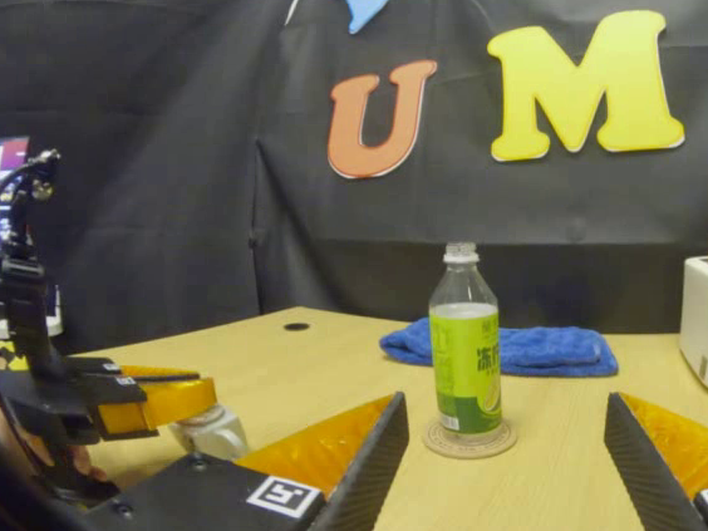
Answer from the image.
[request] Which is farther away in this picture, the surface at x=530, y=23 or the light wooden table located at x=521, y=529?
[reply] The surface at x=530, y=23 lies farther out.
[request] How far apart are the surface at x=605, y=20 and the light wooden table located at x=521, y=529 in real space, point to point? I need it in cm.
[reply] They're about 86.6 cm apart.
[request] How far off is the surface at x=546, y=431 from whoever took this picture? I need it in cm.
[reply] 33.9 cm or so.
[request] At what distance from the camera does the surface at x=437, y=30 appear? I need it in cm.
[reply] Depth: 80.5 cm.
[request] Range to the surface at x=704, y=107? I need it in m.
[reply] The camera is 0.398 m from the surface at x=704, y=107.
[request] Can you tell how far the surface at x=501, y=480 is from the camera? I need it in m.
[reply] It's about 0.276 m away.
